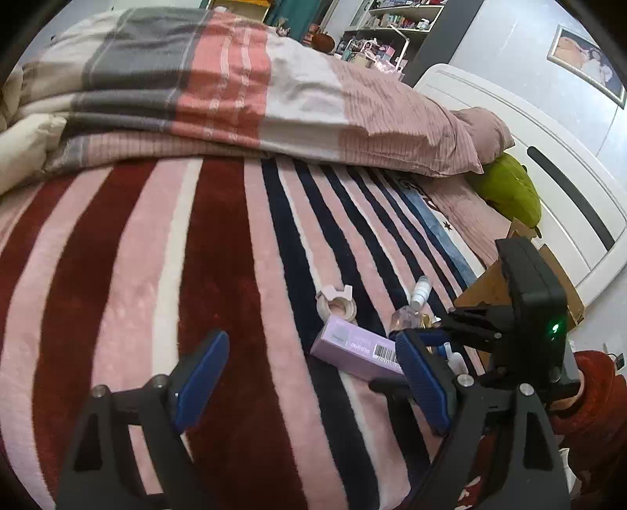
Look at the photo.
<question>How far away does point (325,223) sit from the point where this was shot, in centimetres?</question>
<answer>35.3 cm.</answer>
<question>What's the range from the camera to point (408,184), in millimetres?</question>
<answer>637 mm.</answer>
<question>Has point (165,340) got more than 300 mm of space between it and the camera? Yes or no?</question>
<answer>No.</answer>
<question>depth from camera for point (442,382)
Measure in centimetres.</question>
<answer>7.0 cm.</answer>
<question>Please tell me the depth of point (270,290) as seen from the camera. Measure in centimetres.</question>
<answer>23.6 cm.</answer>
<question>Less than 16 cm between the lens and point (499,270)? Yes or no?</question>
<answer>No.</answer>
